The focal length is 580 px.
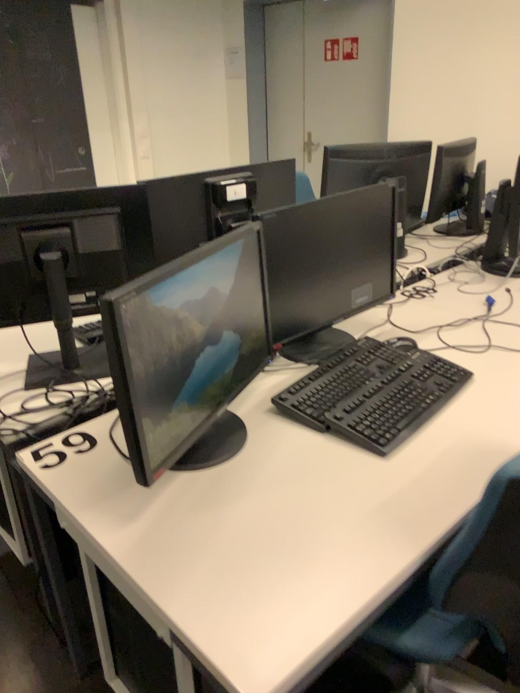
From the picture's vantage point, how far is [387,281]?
1800 mm

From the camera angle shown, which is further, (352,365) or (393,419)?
(352,365)

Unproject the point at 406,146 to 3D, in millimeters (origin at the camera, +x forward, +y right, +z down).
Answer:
(2605, 668, -873)

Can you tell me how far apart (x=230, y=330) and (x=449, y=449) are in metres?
0.54

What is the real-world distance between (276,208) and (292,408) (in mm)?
567

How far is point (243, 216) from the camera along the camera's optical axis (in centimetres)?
178

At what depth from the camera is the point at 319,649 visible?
2.71 feet

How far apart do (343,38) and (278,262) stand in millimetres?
3195

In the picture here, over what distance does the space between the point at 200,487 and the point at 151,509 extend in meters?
0.11

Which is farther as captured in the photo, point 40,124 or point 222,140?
point 222,140

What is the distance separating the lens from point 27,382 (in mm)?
1566

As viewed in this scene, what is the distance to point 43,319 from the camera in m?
1.58

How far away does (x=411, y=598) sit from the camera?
1.11 metres

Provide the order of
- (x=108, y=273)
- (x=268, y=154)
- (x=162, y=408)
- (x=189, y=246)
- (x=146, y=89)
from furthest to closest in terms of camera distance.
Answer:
1. (x=268, y=154)
2. (x=146, y=89)
3. (x=189, y=246)
4. (x=108, y=273)
5. (x=162, y=408)

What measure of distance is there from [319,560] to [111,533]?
1.23 ft

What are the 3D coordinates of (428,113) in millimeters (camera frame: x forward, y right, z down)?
(3498, 1028, -1370)

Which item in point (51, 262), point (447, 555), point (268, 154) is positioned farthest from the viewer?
point (268, 154)

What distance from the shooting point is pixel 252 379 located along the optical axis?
1461 mm

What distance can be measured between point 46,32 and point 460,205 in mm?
2904

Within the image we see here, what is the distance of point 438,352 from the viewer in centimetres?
166

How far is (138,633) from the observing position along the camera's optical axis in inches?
47.0

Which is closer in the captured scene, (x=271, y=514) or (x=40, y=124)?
(x=271, y=514)

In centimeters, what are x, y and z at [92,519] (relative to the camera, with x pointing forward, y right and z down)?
(107, -31, 34)
